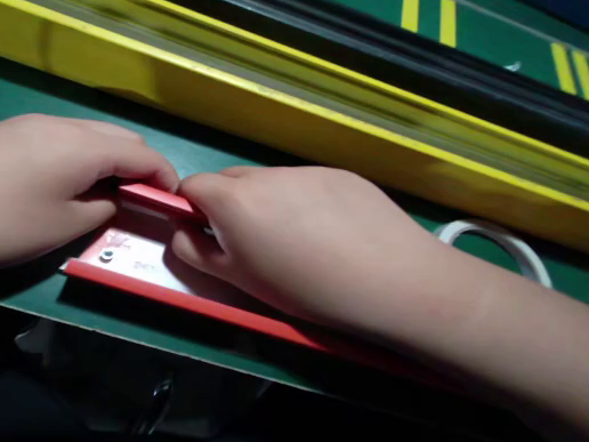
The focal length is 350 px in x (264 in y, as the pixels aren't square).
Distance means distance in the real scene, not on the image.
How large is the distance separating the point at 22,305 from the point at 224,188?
0.126 metres

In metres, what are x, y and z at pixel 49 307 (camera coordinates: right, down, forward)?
(-0.120, 0.059, 0.156)

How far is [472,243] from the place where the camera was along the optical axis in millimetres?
360

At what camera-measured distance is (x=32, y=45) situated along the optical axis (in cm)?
16.4

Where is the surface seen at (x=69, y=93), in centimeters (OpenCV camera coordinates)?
(-14.4, -11.0, 19.1)

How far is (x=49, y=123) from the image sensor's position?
0.386 feet

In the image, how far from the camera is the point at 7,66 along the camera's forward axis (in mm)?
176

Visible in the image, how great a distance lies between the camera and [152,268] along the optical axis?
0.187m

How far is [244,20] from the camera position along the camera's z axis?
240 mm

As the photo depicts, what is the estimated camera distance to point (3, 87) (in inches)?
6.73

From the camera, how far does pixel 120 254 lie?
0.179m

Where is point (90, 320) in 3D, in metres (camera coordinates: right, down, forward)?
(-0.101, 0.068, 0.164)

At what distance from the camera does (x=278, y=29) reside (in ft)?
0.818
